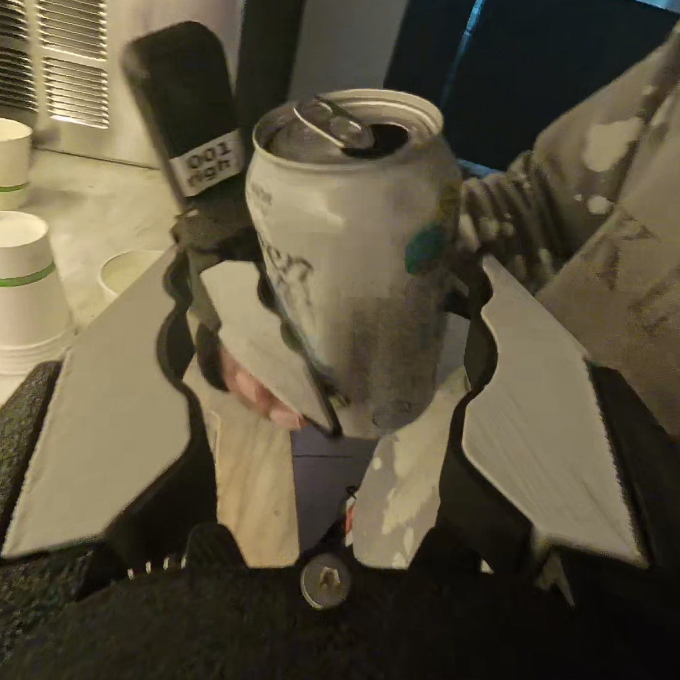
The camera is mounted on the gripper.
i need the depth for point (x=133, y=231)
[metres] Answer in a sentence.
The camera is 0.677 m from point (x=133, y=231).

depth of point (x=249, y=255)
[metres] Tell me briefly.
Depth: 0.219 m.

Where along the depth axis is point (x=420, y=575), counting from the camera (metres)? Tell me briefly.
0.056 m, roughly.

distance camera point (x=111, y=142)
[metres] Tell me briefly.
Somewhere near 0.798 m.

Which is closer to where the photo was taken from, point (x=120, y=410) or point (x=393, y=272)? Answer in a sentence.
That's point (x=120, y=410).

